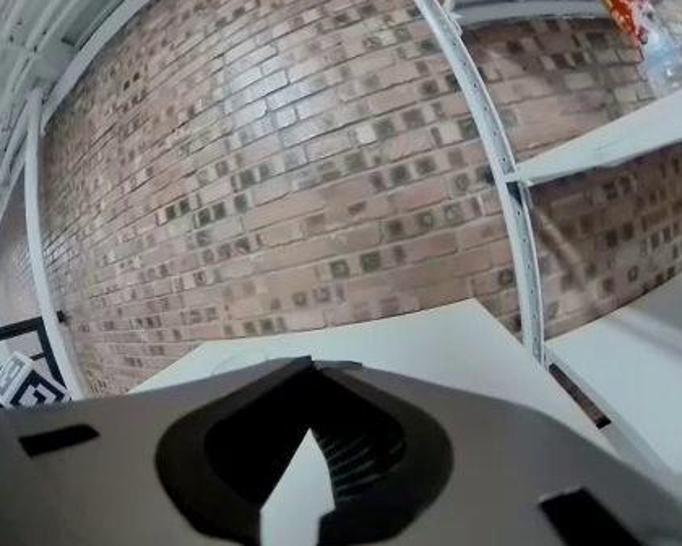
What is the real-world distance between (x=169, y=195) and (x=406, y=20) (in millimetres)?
908

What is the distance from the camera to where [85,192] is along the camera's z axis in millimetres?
801

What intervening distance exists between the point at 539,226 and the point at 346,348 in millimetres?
534

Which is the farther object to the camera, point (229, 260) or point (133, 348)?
point (133, 348)

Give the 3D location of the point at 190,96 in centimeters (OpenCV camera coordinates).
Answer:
(-49.6, -58.2, 59.8)

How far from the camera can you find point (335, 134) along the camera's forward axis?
1.807 feet

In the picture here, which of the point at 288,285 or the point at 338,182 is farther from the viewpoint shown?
the point at 288,285

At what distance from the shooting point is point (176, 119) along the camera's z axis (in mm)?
623

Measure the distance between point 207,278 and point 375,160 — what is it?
1.996 feet

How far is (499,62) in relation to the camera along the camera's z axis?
43.6cm

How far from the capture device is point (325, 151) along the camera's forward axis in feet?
1.852

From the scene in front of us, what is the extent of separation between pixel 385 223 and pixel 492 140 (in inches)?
11.93

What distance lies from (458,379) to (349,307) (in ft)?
1.120

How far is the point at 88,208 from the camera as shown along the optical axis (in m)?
0.810

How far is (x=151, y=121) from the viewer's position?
25.34 inches

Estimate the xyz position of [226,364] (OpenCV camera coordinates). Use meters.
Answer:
(-0.278, 0.236, 0.562)

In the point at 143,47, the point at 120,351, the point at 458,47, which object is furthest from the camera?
the point at 120,351

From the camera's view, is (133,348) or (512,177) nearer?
(512,177)

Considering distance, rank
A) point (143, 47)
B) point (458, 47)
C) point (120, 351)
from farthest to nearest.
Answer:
point (120, 351), point (143, 47), point (458, 47)

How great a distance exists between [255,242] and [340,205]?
0.848ft

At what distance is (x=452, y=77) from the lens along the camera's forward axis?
1.534 feet

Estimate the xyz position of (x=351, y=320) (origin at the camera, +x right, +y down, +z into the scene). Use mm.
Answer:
(28, 125, 641)

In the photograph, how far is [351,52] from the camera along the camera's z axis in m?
0.494
